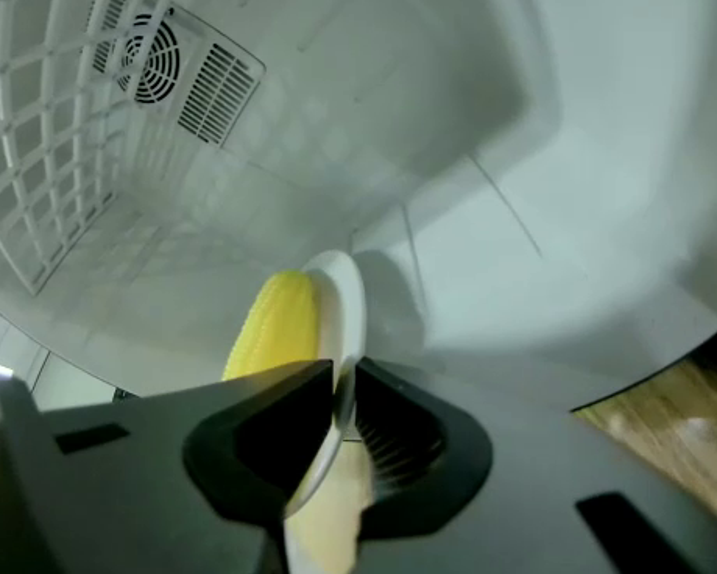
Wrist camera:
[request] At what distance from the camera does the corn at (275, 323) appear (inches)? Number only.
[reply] 5.4
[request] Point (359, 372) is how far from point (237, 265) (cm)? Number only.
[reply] 27.1
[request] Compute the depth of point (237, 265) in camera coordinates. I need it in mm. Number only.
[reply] 306
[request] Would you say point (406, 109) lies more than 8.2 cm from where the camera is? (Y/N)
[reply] Y.
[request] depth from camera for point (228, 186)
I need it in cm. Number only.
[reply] 22.1
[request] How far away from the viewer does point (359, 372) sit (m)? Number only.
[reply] 0.105
